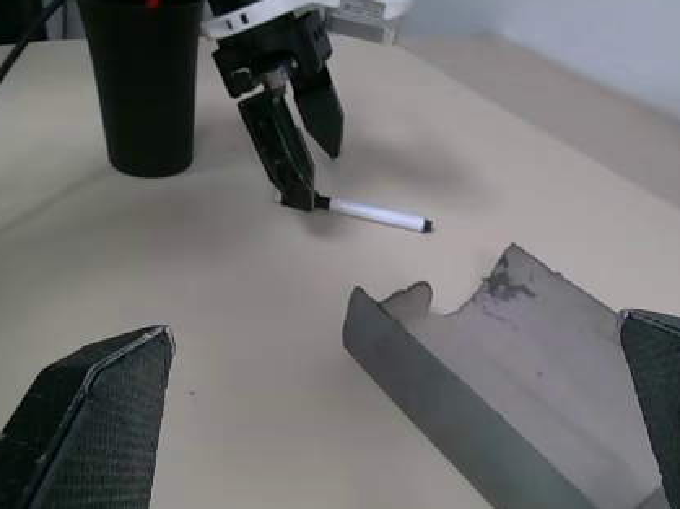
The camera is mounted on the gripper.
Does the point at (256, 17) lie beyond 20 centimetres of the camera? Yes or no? Yes
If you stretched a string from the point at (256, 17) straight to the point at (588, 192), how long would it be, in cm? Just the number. 29
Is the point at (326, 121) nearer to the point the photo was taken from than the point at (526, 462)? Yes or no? No
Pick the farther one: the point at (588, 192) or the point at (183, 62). point at (588, 192)
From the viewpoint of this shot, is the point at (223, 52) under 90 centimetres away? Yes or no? Yes
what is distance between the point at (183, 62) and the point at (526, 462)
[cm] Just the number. 31
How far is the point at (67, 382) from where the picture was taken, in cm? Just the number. 7
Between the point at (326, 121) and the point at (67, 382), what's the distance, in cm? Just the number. 36
